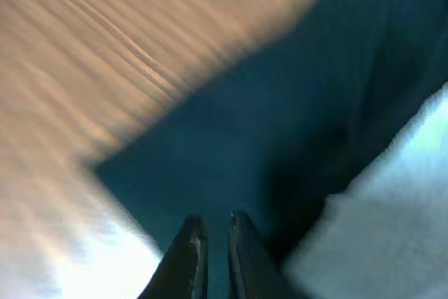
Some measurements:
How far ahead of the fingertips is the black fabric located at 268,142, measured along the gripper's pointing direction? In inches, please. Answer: 2.5 in.
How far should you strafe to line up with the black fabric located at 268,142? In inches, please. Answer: Right: 0.8 in.
